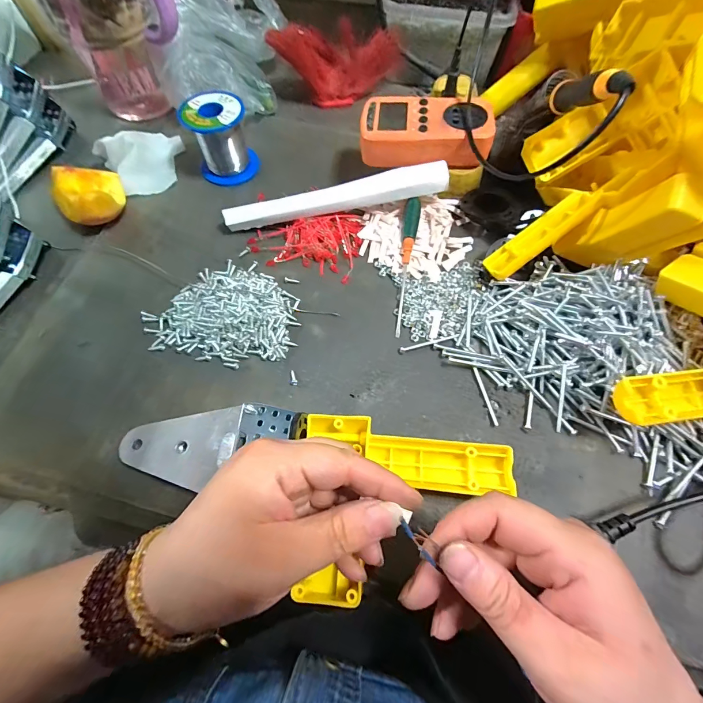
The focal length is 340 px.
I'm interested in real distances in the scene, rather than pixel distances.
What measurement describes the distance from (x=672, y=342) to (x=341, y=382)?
264 mm

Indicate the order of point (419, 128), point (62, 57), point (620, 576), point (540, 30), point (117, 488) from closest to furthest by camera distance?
point (620, 576) < point (117, 488) < point (419, 128) < point (540, 30) < point (62, 57)

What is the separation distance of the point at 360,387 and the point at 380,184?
0.20 meters

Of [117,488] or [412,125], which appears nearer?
[117,488]

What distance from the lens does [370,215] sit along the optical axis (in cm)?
35.9

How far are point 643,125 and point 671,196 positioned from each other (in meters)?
0.13

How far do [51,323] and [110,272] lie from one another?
0.219 feet

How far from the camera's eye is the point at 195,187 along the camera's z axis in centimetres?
38.8

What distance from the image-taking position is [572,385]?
28.2 cm

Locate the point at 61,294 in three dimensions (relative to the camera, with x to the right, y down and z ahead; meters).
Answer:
(-0.269, -0.053, 0.314)

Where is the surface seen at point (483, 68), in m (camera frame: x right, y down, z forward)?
(0.178, -0.382, 0.458)

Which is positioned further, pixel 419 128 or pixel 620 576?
pixel 419 128

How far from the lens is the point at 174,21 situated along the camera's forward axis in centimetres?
35.2

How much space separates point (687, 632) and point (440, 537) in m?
0.22

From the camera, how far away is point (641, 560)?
244 millimetres

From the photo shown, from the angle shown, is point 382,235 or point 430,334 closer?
point 430,334

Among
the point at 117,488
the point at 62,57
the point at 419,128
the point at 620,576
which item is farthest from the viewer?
the point at 62,57

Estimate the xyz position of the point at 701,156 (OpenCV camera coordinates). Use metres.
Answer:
(0.243, -0.135, 0.235)

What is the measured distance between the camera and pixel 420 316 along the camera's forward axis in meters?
0.32

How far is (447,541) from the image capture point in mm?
155

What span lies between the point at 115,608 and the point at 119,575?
12 millimetres

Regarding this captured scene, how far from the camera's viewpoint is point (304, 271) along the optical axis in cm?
34.0

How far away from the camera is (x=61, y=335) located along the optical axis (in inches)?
11.84
